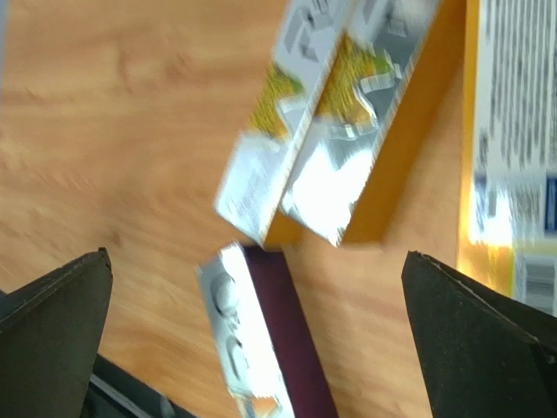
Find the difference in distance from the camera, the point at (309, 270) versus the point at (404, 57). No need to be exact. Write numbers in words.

eight centimetres

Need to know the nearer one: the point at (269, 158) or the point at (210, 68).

the point at (269, 158)

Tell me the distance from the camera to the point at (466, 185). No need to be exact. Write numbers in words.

twenty-three centimetres

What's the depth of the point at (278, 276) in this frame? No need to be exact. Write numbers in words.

thirty-three centimetres

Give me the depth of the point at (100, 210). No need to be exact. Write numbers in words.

fifty-two centimetres

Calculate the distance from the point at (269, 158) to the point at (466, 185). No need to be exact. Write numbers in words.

twelve centimetres

